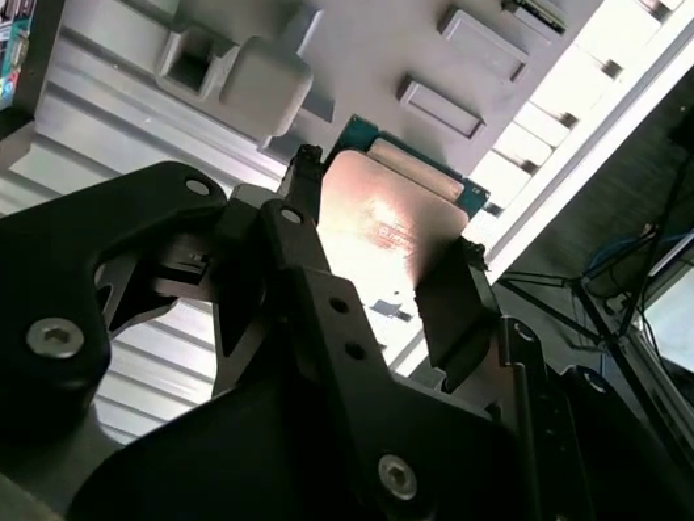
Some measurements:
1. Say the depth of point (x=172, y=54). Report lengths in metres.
~0.288 m.
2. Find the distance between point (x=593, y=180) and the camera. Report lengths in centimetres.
~128.6 cm.
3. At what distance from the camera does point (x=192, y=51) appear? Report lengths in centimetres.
~31.3 cm.
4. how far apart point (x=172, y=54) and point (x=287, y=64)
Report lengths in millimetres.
~126 mm.
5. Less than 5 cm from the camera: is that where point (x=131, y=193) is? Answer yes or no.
No.
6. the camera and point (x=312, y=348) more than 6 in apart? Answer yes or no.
No.
